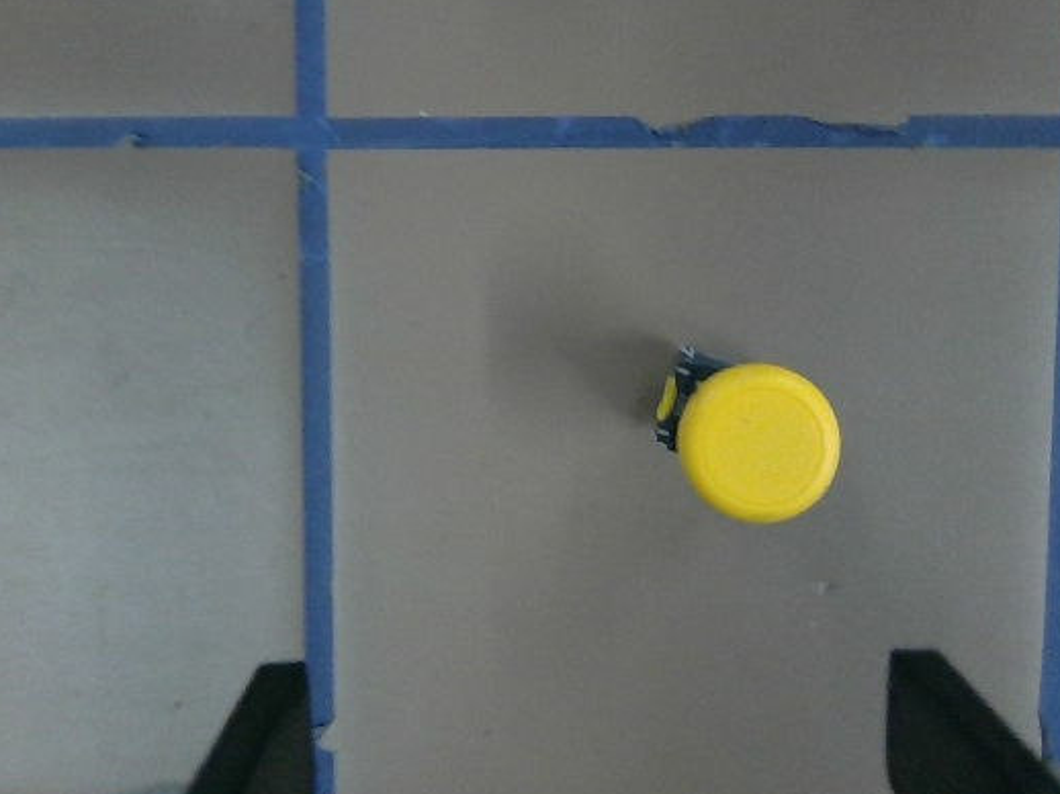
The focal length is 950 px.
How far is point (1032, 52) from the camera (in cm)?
28.7
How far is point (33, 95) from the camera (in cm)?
30.9
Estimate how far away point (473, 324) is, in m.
0.31
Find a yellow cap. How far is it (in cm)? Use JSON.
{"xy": [760, 430], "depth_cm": 22.7}
